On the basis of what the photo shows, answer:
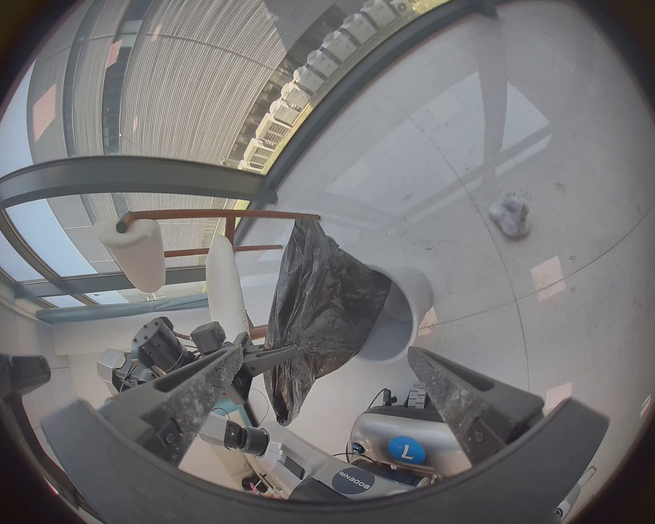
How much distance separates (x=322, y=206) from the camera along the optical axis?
0.72m

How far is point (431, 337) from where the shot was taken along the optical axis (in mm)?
481

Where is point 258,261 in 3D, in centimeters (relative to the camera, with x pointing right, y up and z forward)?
(-45.7, 0.6, 113.1)

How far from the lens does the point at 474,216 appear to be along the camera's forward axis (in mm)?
365

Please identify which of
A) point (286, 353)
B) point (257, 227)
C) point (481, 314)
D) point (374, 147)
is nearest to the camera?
point (286, 353)

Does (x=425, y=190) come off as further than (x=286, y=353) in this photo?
Yes

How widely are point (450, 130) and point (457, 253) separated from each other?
1.140 feet

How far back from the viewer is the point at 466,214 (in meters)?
0.38

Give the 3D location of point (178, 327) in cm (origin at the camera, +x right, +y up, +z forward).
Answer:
(-189.1, -82.9, 177.5)

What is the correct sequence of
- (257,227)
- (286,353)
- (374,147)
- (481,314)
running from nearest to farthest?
(286,353), (481,314), (374,147), (257,227)

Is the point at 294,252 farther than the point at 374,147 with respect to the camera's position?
No

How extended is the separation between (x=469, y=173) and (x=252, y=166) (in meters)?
0.92

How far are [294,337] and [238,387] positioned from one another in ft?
0.30

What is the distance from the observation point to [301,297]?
20.8cm

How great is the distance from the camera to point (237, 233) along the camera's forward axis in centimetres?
125.0

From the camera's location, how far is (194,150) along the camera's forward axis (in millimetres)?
576

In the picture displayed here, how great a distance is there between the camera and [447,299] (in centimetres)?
44.2

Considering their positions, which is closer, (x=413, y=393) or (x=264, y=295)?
(x=413, y=393)

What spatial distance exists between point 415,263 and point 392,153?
1.164 feet

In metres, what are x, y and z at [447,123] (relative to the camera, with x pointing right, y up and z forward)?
(0.340, 0.391, 0.356)

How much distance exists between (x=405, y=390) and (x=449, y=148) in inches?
31.86

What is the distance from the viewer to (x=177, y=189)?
0.56 m

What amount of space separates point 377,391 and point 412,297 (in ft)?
1.91
